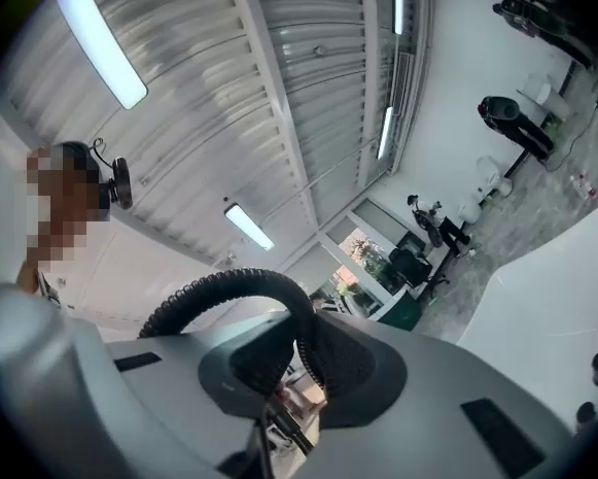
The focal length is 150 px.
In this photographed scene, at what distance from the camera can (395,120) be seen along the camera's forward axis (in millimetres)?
2516

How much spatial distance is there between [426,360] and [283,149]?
7.129 feet

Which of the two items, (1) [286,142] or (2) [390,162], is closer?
(1) [286,142]

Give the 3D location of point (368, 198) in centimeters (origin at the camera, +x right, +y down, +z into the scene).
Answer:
(190.1, -111.8, 391.0)

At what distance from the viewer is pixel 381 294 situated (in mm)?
2955

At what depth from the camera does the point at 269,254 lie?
3289 mm

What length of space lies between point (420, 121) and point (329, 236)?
3.49m

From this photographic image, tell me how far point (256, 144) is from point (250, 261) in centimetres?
214.6

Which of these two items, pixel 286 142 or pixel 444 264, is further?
pixel 444 264

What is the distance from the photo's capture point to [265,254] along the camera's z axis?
3.20m

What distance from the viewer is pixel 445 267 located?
257.7 centimetres

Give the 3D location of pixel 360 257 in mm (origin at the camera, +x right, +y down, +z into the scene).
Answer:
(1439, 415, 3460)

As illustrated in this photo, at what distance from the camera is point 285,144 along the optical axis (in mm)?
1728

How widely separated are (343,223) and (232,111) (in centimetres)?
328.8

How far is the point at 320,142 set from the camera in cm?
210.7

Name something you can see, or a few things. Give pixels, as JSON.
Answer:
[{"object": "black ribbed hose", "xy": [231, 276]}]

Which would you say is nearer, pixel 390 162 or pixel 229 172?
pixel 229 172

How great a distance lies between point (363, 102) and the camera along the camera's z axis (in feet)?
6.40
